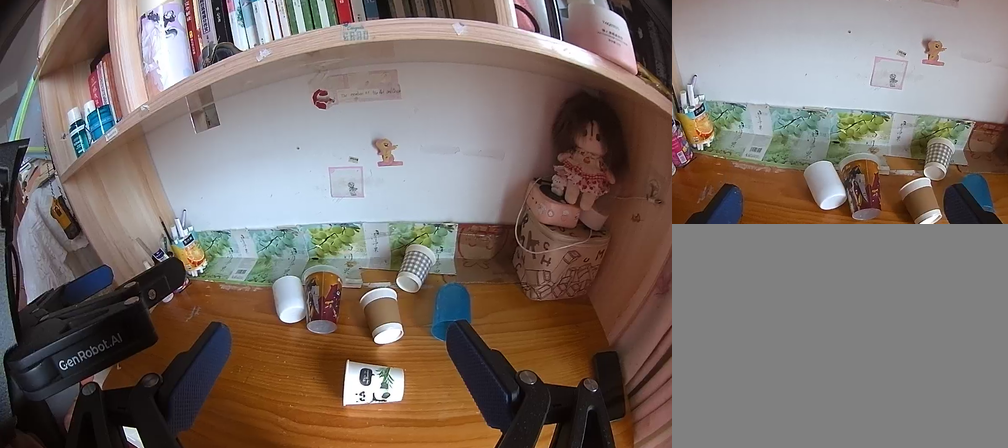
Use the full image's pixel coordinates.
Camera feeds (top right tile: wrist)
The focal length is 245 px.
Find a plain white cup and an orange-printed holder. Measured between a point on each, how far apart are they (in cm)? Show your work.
Plain white cup: pixel (825, 185), depth ≈ 45.6 cm
Orange-printed holder: pixel (696, 128), depth ≈ 53.9 cm
Difference across the image ≈ 34.8 cm
Depth difference = 53.9 − 45.6 = 8.3 cm
Distance = √(difference across the image² + depth difference²) = √(34.8² + 8.3²) = 35.8 cm
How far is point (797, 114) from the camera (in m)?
0.601
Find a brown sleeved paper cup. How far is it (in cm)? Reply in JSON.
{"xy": [919, 202], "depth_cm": 42.5}
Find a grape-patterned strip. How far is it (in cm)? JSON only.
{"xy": [800, 128], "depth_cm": 62.6}
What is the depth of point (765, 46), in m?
0.510
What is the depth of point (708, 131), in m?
0.573
